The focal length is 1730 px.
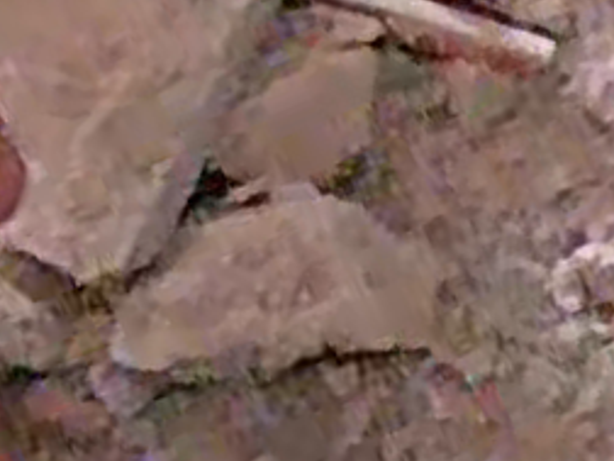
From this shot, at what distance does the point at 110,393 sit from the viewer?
2.183 feet

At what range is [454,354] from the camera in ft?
2.228

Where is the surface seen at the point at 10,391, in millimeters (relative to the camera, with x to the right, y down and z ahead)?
(-111, 60, 659)

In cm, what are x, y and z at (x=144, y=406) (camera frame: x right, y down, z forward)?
(-6.2, 6.7, 66.6)

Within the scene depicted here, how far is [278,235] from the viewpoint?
0.670m

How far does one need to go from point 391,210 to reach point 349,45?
70 millimetres

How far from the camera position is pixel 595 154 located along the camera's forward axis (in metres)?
0.699

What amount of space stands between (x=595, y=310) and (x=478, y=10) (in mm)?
134

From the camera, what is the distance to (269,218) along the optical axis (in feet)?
2.197

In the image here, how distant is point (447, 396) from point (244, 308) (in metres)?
0.085

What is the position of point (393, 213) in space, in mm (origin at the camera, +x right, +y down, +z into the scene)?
(34, -7, 688)

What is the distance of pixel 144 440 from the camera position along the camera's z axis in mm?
666

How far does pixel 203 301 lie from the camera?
2.183ft

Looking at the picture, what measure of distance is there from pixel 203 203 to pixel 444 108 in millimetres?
117

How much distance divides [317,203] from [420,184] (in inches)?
1.97

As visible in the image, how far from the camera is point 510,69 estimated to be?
71.4 centimetres

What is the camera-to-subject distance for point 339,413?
2.189 feet

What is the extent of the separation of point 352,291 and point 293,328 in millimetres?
27
